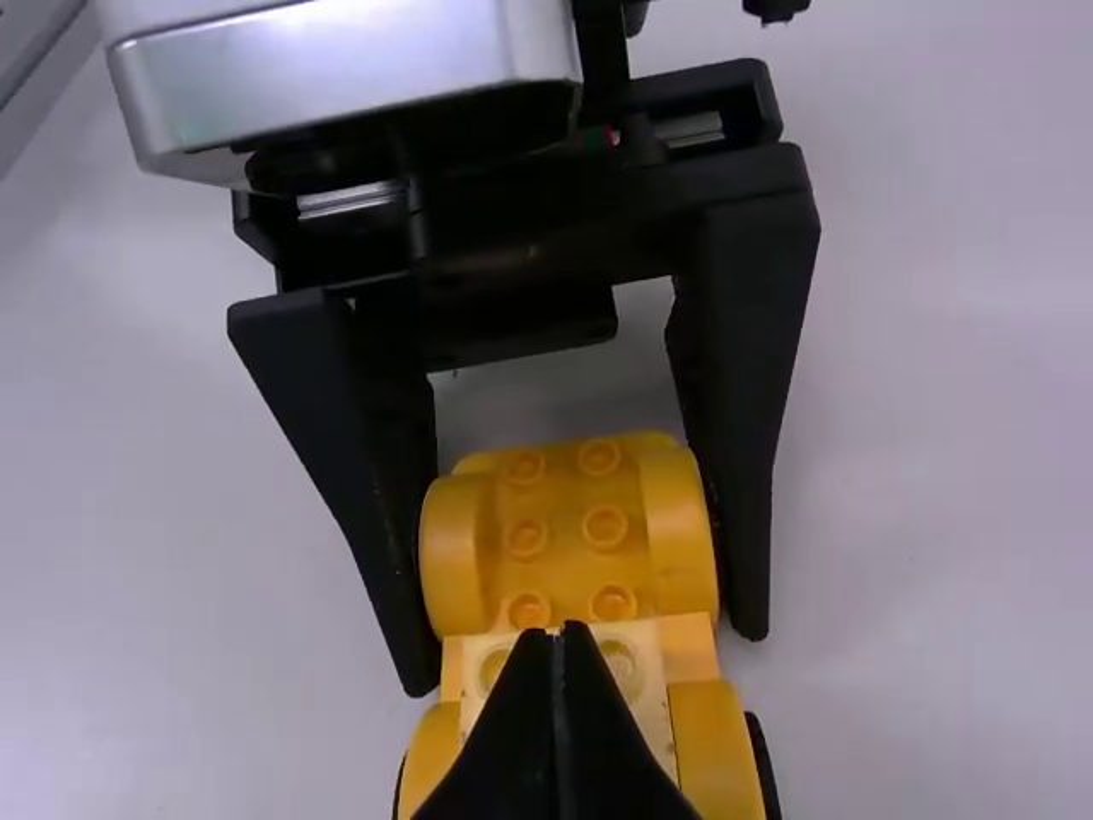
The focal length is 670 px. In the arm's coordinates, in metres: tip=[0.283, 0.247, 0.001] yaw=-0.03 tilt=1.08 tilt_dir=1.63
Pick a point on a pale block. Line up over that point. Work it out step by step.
Pale block: at (642, 658)
Spot straight below the gripper: (591, 723)
Error right in the image ≈ 0.012 m
Error up in the image ≈ 0.003 m
Image right, in the arm's axes = (cos(yaw), sin(yaw)) = (cos(-0.03), sin(-0.03)) = (1.000, -0.030)
Image up, in the arm's axes = (-sin(yaw), cos(yaw)) = (0.030, 1.000)
Move = error right · image right + error up · image up = 0.012 · (1.000, -0.030) + 0.003 · (0.030, 1.000) = (0.012, 0.003) m
Goal = tip + move = (0.283, 0.247) + (0.012, 0.003) = (0.295, 0.250) m
Distance to move = √(0.012² + 0.003²) = 0.012 m
Lined up before moving (within 0.02 m)? 0.012 < 0.02, so yes
